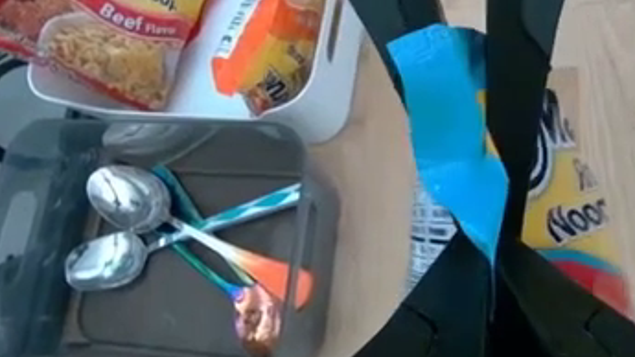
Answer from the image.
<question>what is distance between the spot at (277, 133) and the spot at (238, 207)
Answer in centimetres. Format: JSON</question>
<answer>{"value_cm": 8}</answer>
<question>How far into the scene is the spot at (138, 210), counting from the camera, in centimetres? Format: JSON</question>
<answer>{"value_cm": 42}</answer>
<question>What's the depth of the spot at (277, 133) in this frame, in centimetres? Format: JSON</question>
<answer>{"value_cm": 35}</answer>
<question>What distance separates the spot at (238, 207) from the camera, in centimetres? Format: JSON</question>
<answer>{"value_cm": 41}</answer>
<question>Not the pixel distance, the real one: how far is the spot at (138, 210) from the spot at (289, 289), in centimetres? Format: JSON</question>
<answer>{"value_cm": 15}</answer>
